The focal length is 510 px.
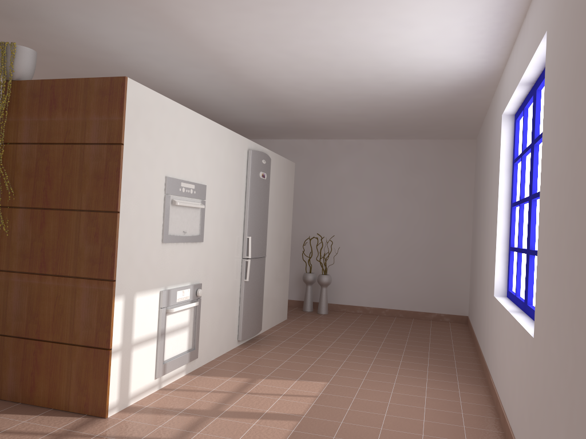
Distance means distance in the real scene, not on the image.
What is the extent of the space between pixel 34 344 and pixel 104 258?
72 centimetres

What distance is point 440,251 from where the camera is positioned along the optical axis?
698 cm

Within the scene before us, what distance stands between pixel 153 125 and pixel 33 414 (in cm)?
187

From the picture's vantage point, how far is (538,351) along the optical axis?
87.2 inches

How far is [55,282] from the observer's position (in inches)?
121

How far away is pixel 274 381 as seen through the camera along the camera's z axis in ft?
12.5

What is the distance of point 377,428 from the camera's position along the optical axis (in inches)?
118

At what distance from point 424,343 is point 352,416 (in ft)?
8.21

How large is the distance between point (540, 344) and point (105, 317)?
2296 mm

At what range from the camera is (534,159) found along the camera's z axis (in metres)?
3.11

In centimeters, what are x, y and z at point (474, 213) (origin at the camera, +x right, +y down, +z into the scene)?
(235, -8, 655)

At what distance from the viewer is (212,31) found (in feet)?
11.6

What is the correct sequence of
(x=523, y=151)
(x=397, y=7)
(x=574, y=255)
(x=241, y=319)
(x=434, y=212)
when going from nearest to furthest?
(x=574, y=255)
(x=397, y=7)
(x=523, y=151)
(x=241, y=319)
(x=434, y=212)

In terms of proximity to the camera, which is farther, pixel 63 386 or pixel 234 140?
pixel 234 140

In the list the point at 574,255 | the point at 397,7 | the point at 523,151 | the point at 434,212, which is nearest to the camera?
the point at 574,255

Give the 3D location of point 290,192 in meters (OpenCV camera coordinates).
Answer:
(-0.03, -0.34, 6.39)

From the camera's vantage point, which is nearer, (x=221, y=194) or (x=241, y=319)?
(x=221, y=194)

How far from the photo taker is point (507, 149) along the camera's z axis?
399 centimetres

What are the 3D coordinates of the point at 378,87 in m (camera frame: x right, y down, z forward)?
(0.79, -1.22, 4.68)

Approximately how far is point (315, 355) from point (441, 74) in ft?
8.88

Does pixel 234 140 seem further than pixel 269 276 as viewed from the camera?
No

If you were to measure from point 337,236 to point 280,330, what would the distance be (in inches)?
81.4

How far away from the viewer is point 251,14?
10.5 ft
